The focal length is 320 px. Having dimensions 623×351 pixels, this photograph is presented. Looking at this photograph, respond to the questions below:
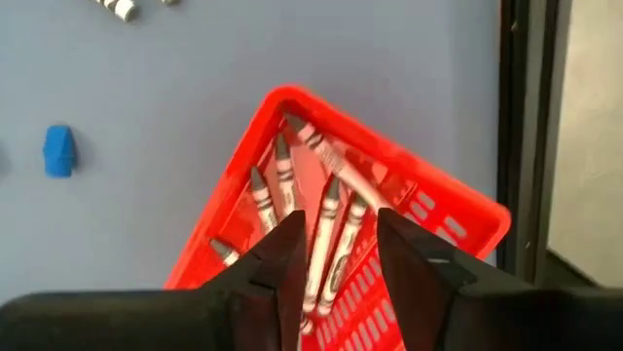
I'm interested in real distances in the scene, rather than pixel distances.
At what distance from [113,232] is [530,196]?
0.760 ft

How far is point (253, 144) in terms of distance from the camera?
10.7cm

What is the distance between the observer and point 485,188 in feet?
0.617

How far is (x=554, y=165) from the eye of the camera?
16.6cm

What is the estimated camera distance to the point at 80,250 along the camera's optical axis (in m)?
0.176

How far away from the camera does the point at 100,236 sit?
17.4cm

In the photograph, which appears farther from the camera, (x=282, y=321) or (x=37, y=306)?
(x=282, y=321)

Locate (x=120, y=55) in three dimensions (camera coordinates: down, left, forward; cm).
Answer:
(-5.4, 8.8, 14.3)

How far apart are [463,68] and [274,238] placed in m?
0.138

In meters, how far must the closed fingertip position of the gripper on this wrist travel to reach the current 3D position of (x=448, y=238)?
0.069

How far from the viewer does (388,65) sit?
157 millimetres

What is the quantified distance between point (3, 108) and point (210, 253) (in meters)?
0.119

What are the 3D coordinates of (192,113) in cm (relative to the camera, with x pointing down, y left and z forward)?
(-3.0, 5.9, 15.6)

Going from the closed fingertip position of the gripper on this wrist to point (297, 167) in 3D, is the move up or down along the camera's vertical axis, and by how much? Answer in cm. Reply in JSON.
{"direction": "up", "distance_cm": 2.2}

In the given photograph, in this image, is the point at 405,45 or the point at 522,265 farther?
the point at 522,265

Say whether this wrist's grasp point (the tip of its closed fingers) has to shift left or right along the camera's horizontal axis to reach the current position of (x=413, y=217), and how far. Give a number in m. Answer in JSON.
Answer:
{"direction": "right", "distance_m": 0.045}

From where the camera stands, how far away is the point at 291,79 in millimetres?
155

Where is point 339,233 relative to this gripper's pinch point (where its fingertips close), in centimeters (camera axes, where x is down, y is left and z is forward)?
(1.6, -0.5, 7.4)

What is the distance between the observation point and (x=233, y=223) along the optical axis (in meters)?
0.178

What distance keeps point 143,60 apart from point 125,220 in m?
0.086

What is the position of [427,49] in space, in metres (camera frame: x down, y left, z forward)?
(-0.062, -0.057, 0.156)

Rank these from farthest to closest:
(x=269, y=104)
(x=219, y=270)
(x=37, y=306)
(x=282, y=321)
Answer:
(x=219, y=270), (x=269, y=104), (x=282, y=321), (x=37, y=306)

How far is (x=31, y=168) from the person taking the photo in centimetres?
15.7

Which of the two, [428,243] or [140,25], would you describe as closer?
[428,243]

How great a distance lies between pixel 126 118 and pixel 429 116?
155mm

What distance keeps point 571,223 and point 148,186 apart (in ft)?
0.844

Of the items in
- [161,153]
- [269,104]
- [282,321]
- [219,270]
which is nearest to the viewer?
[282,321]
